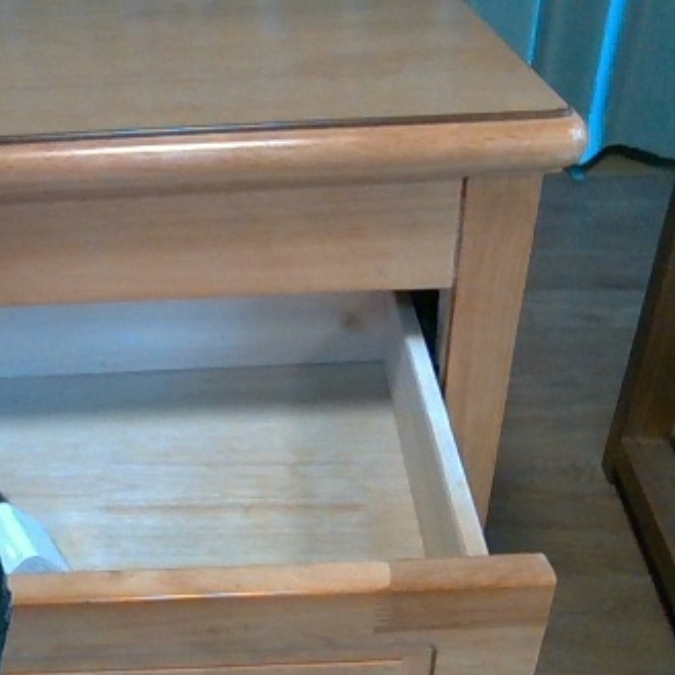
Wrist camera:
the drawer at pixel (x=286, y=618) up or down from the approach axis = down
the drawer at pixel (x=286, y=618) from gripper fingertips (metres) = 0.19
